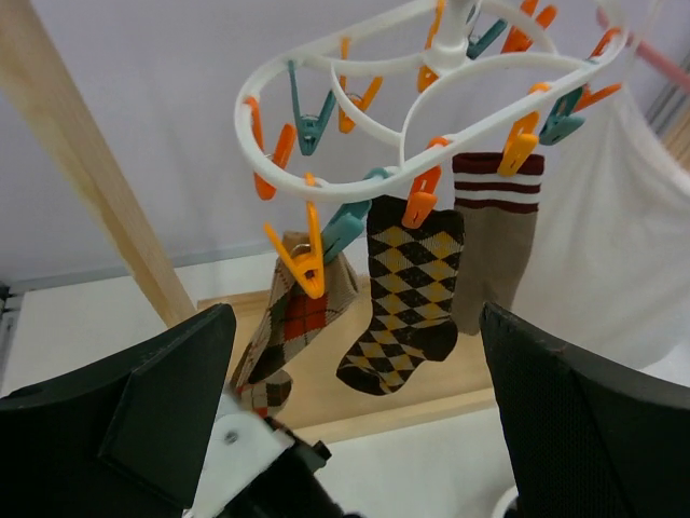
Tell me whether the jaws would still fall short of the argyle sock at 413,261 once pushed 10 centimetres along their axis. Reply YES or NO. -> YES.
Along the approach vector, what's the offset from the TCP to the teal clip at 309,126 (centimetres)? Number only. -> 19.6
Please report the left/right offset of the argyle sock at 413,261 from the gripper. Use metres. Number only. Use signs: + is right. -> +0.048
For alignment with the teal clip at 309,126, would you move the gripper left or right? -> left
